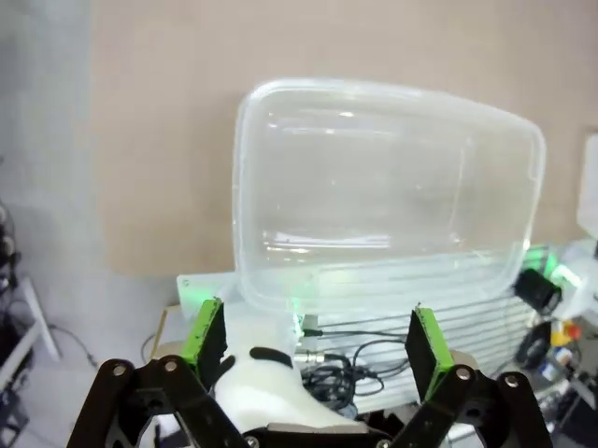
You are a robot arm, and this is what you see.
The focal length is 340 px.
In the comparison between the basket at (388, 196) and pixel (168, 382), the closer to the camera is pixel (168, 382).
From the viewpoint of this photo, pixel (195, 227) is 14.9 inches away.
Pixel (420, 322) and pixel (371, 128) differ in depth, and the closer of them is pixel (420, 322).
